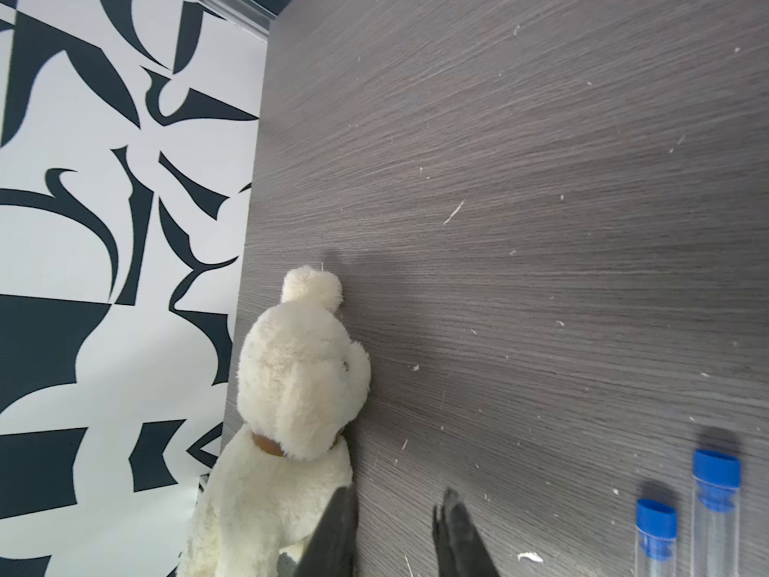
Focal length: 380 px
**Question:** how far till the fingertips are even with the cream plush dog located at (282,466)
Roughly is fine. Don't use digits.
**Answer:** Fourteen centimetres

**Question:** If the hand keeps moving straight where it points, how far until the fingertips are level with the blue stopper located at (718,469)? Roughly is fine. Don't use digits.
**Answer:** Five centimetres

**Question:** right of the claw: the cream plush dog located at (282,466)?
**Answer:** No

